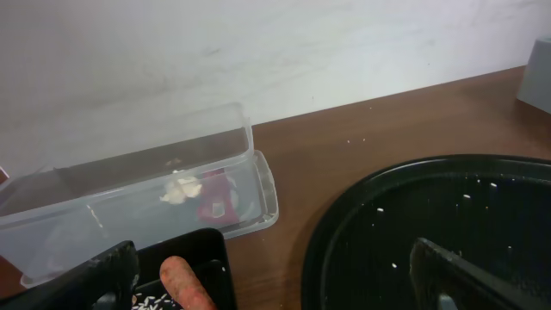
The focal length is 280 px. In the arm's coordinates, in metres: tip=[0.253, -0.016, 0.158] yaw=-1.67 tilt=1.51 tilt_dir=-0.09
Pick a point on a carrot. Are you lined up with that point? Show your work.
Carrot: at (184, 288)
Going straight down, the gripper lands: below the image
Offset right in the image ≈ -0.112 m
Offset up in the image ≈ 0.097 m
Image right, in the arm's axes = (cos(yaw), sin(yaw)) = (cos(-1.67), sin(-1.67)) = (-0.099, -0.995)
Image up, in the arm's axes = (-sin(yaw), cos(yaw)) = (0.995, -0.099)
Move = offset right × image right + offset up × image up = -0.112 × (-0.099, -0.995) + 0.097 × (0.995, -0.099) = (0.108, 0.102) m
Target = tip + move = (0.253, -0.016) + (0.108, 0.102) = (0.361, 0.086) m
Distance to move = √(0.108² + 0.102²) = 0.149 m
Lined up (within 0.02 m)? 0.149 ≥ 0.02, so no
